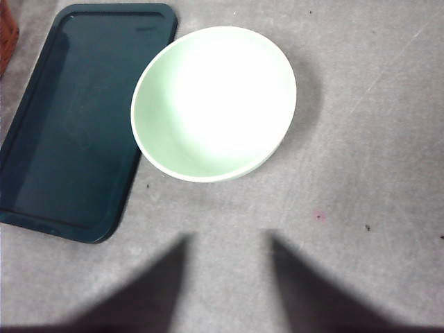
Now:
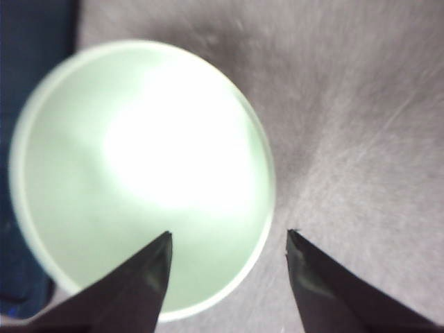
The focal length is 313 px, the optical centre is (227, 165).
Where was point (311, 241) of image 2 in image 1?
[321, 169]
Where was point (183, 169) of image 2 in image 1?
[230, 127]
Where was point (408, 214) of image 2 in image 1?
[389, 146]
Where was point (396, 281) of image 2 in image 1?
[388, 194]
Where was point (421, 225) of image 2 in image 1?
[399, 152]
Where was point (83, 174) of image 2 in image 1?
[166, 120]
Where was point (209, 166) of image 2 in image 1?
[249, 123]
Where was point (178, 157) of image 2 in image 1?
[228, 120]
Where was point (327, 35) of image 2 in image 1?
[324, 48]
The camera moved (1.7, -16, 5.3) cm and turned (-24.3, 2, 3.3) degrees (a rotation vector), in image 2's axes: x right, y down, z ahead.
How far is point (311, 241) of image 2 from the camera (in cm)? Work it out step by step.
Match in image 1: (321, 169)
Lens distortion: small
With the camera's turn undone = (321, 169) rotated by (24.3, -2, -3.3) degrees = (313, 23)
Parallax in y = 23 - 241 = -218 px
Pixels from centre = 23 - 165 = -142 px
Depth = (focal length * move down - pixels from centre * move ahead) / parallax = (313 * (-16) - (-142) * 5.3) / (-218) = (-5008 - (-752.6)) / (-218) = -4255.4 / (-218) = 19.5 cm
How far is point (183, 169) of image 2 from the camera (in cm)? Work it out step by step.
Match in image 1: (230, 127)
Lens distortion: small
With the camera's turn undone = (230, 127) rotated by (24.3, -2, -3.3) degrees = (212, -24)
Parallax in y = -24 - 169 = -193 px
Pixels from centre = -24 - 165 = -189 px
Depth = (focal length * move down - pixels from centre * move ahead) / parallax = (313 * (-16) - (-189) * 5.3) / (-193) = (-5008 - (-1001.7)) / (-193) = -4006.3 / (-193) = 20.8 cm
